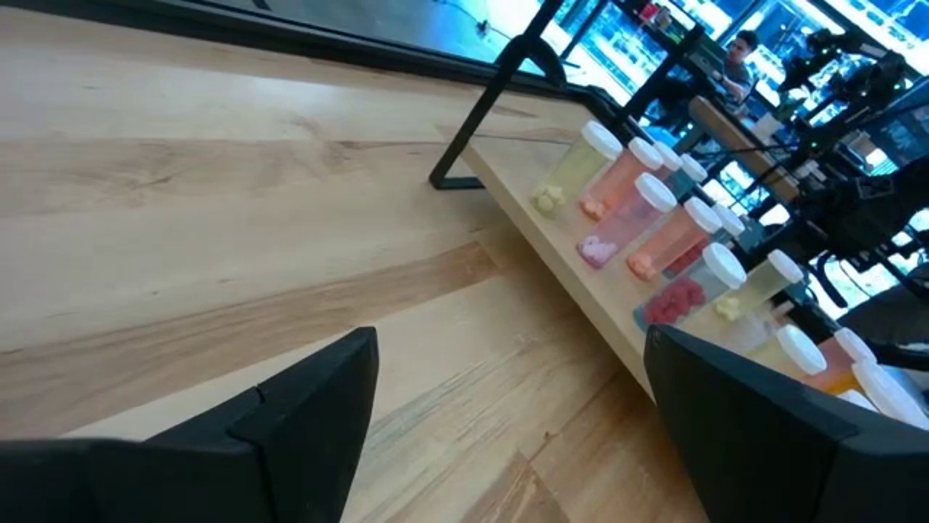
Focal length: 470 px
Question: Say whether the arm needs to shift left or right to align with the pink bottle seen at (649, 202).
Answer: right

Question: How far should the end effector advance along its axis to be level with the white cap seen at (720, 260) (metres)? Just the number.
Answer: 0.142

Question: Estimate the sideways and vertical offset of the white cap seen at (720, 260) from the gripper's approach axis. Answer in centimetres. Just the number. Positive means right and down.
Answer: +12.5, +2.8

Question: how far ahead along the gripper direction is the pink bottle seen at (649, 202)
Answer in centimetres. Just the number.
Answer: 16.8

